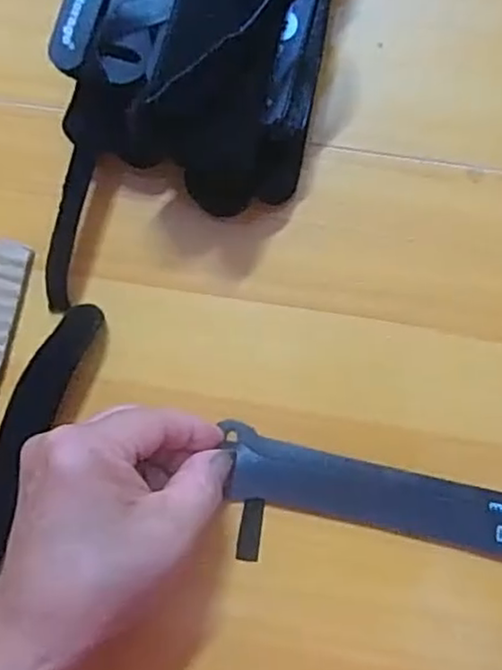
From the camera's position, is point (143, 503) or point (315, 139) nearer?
point (143, 503)

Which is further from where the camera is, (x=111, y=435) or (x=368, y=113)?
(x=368, y=113)

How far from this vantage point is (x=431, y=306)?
1.005 ft

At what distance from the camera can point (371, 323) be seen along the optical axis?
0.311m

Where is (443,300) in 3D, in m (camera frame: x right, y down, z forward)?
(0.090, -0.016, 0.305)

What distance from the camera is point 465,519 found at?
0.293 metres

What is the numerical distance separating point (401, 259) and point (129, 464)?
6.06 inches

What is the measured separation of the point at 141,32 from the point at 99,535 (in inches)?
8.21

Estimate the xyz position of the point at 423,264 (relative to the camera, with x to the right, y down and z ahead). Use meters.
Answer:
(0.081, -0.033, 0.306)

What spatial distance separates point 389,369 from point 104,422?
13.5cm

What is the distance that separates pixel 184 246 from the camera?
315 mm

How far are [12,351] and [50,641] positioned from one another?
138 millimetres

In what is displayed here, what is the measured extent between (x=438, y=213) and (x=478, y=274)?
0.034m

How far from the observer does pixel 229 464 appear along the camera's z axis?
297 millimetres

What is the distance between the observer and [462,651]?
295mm

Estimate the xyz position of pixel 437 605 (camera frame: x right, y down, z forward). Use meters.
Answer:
(0.085, 0.124, 0.297)

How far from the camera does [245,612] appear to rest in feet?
0.992

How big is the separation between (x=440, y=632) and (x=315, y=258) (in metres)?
0.182

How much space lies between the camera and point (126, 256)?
318mm

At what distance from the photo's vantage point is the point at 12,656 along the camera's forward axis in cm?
23.7

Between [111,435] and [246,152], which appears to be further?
[246,152]
